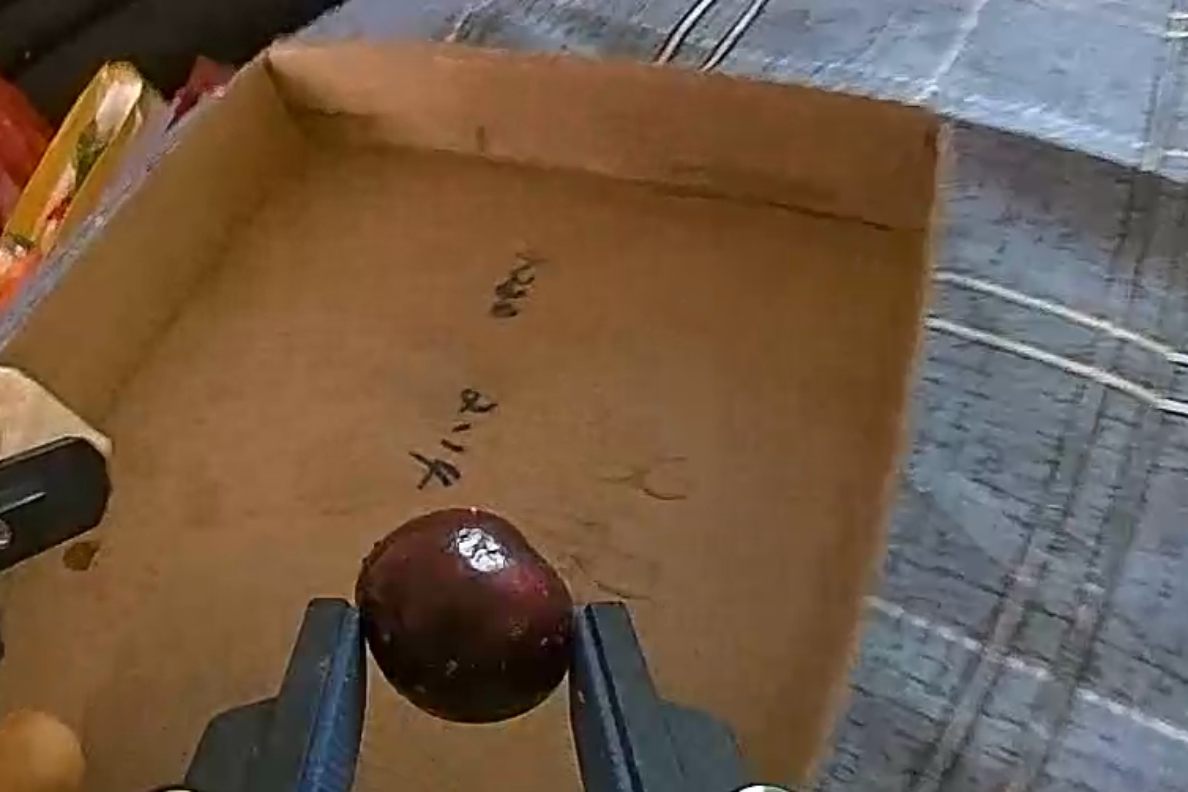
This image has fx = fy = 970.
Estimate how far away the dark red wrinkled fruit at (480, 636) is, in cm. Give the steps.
Physical span ~ 2.9 cm
Opposite edges: (393, 532), (537, 704)
Apparent span = sqrt((537 - 393)**2 + (704 - 532)**2) = 224 px
Distance = focal length * physical span / apparent span = 970 * 2.9 / 224 = 12.6 cm
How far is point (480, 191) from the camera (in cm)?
27.2
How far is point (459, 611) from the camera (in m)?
0.115
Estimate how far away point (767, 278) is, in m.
0.225
